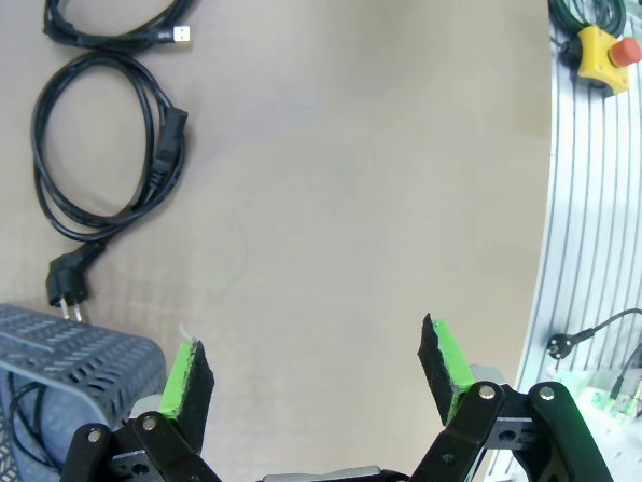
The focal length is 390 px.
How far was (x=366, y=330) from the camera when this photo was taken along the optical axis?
304 mm

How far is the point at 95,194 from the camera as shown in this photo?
0.948ft

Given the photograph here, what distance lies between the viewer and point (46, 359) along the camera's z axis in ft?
0.667

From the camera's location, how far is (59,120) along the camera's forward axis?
28.3 centimetres

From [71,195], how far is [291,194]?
0.631ft

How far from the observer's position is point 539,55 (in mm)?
294

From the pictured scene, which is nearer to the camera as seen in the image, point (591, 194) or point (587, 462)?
point (587, 462)

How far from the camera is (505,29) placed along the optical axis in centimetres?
29.1

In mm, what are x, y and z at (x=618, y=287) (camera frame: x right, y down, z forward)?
(444, 68, 461)

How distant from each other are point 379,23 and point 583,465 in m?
0.322

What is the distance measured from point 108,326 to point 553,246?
1.699 ft

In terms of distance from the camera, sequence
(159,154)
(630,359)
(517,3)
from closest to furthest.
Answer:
(159,154) < (517,3) < (630,359)

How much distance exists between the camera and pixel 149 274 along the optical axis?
29.5 cm

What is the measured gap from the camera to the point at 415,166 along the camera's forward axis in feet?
0.973

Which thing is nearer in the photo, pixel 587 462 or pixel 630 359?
pixel 587 462

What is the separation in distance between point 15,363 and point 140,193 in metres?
0.155

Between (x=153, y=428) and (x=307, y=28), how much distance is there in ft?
0.983

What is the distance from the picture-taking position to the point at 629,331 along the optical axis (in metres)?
0.463

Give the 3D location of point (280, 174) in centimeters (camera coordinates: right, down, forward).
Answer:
(-3.1, -5.1, 29.3)

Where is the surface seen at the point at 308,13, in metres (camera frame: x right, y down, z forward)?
(-0.010, -0.187, 0.285)

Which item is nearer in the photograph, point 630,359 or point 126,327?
point 126,327

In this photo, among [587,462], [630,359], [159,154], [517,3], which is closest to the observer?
[587,462]

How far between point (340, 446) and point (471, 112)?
1.002ft
